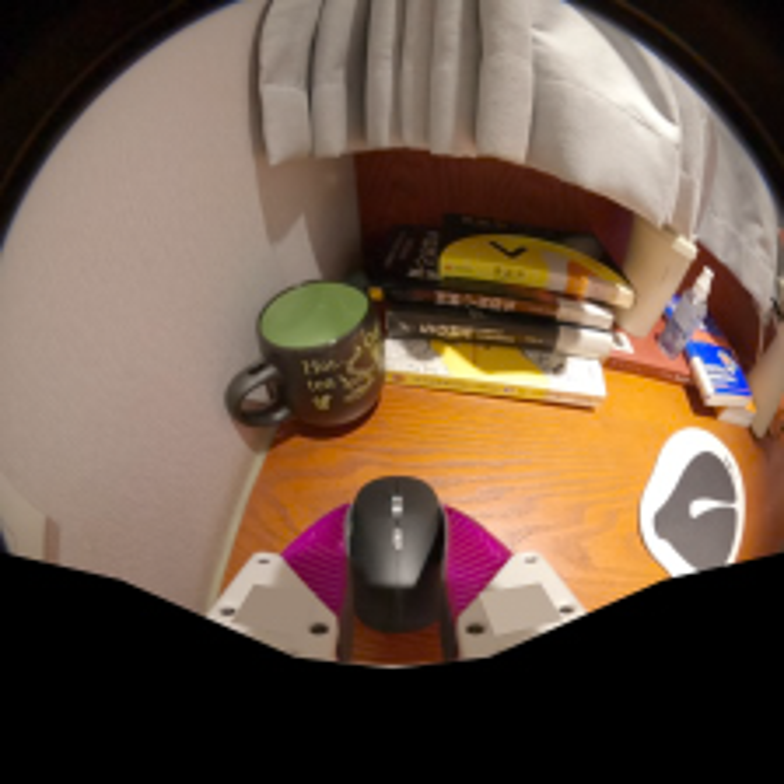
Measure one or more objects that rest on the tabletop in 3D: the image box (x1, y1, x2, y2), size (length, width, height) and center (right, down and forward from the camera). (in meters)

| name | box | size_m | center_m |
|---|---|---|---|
| black mug | [224, 280, 385, 427] | [0.112, 0.082, 0.100] | [-0.059, -0.005, 0.221] |

